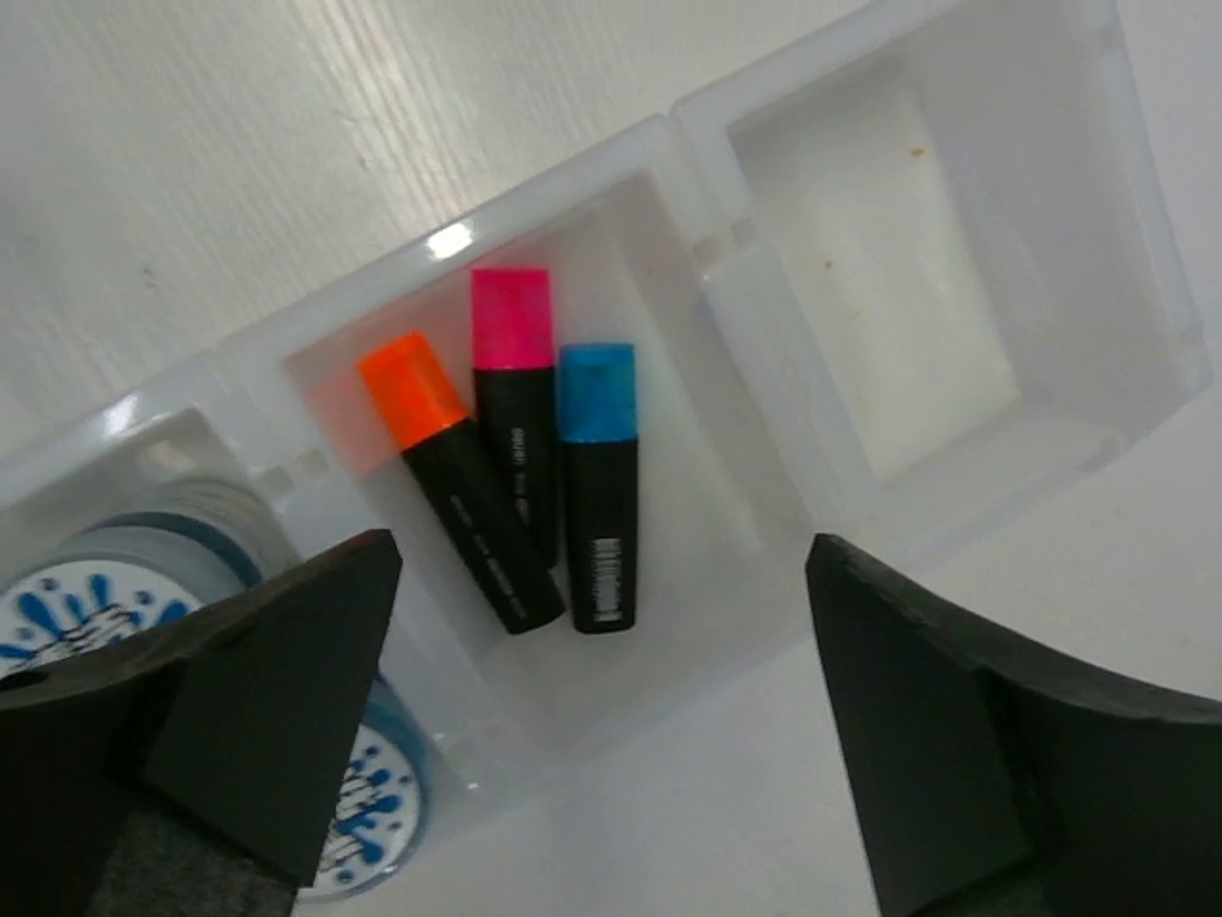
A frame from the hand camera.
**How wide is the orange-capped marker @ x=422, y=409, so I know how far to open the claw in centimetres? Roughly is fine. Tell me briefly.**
Around 2 centimetres across.

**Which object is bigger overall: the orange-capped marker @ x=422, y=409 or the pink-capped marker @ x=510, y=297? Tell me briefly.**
Larger one: the orange-capped marker.

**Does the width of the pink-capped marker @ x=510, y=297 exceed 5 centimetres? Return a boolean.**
false

